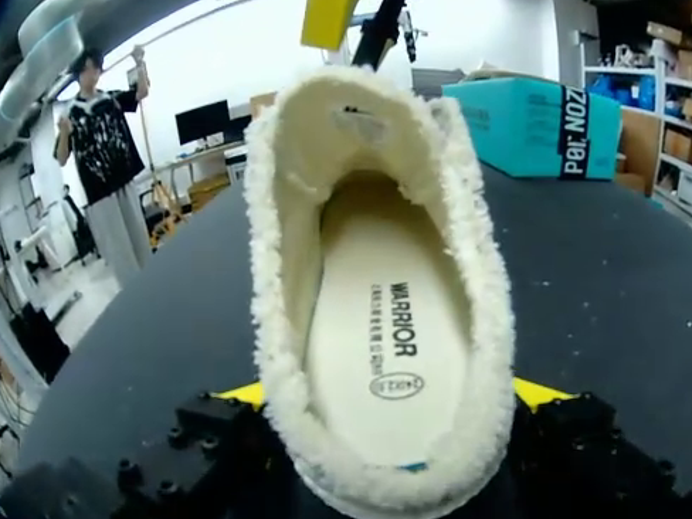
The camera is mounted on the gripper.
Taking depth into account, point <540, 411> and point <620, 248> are 218 mm apart.
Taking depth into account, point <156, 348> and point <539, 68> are 4259 mm apart.
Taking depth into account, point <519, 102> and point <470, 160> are 331 mm apart.
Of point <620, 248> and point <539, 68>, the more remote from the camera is point <539, 68>.
